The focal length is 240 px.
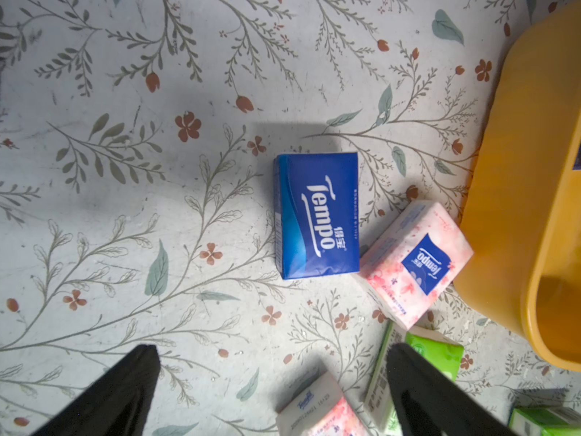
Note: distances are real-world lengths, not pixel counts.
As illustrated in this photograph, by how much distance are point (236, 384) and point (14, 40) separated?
0.242 metres

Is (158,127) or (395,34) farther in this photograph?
(395,34)

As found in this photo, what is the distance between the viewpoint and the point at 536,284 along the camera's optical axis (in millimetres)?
154

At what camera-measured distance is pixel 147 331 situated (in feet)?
0.511

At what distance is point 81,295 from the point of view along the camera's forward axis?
14.2 cm

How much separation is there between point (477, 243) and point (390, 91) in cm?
12.5

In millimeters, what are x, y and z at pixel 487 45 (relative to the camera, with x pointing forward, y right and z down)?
(210, 155, -129)

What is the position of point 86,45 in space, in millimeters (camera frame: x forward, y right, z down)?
(130, -118, -94)

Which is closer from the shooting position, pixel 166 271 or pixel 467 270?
pixel 166 271

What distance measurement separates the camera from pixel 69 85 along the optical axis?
130mm

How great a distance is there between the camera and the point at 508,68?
8.10 inches

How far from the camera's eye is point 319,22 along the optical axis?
6.65 inches

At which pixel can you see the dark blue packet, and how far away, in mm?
[316, 215], 153 mm

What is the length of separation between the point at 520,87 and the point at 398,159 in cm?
9.4

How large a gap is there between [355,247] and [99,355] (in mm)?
180

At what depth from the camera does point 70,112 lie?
0.430 ft

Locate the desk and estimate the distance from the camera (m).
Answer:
(109,226), 0.143 m

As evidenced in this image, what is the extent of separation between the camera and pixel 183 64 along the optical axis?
0.481 feet
